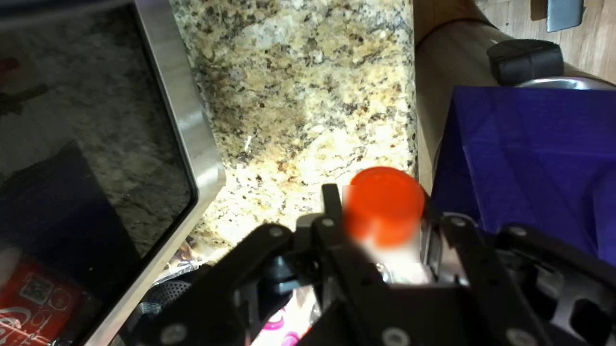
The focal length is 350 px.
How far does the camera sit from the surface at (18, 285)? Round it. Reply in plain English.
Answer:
The surface at (18, 285) appears at a camera distance of 15 centimeters.
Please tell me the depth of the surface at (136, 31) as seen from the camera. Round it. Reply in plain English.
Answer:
The camera sees the surface at (136, 31) at a depth of 24 centimeters.
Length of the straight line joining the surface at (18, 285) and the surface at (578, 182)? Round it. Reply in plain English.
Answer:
The surface at (18, 285) and the surface at (578, 182) are 43 centimeters apart.
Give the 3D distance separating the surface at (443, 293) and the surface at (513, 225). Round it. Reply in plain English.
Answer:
The straight-line distance between the surface at (443, 293) and the surface at (513, 225) is 5 centimeters.
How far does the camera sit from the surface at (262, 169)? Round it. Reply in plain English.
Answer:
The photo places the surface at (262, 169) at a depth of 36 centimeters.
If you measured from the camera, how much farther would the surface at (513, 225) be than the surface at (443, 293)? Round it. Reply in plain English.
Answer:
From the camera, the surface at (513, 225) is more distant than the surface at (443, 293) by 3 centimeters.
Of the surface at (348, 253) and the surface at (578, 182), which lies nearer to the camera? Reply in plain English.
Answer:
The surface at (348, 253) and the surface at (578, 182) differ in depth, and the closer of them is the surface at (348, 253).
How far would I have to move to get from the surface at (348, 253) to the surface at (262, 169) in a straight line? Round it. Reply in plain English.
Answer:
Between the surface at (348, 253) and the surface at (262, 169), the distance is 27 centimeters.
